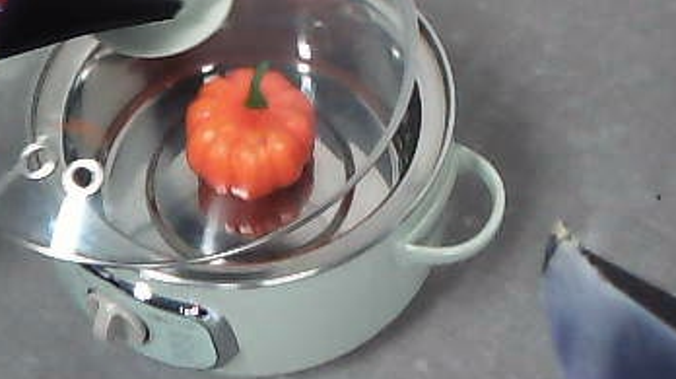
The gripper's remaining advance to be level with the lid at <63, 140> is 33.8 cm.
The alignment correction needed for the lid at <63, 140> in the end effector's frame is 10.0 cm left and 13.6 cm down.
